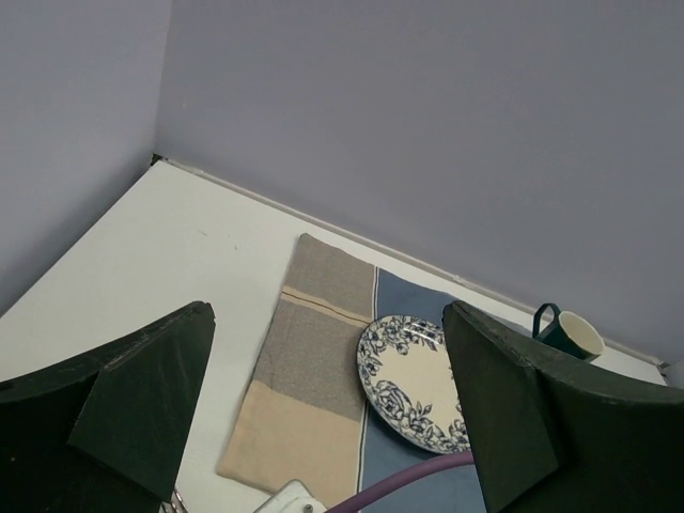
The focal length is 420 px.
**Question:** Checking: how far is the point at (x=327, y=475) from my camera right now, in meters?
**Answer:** About 0.441 meters.

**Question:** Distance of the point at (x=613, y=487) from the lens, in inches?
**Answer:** About 2.4 inches.

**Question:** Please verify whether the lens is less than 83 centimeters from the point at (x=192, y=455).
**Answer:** Yes.

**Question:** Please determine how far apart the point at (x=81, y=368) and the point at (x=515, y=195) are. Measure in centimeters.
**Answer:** About 72.5 centimeters.

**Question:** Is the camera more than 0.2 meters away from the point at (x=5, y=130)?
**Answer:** Yes.

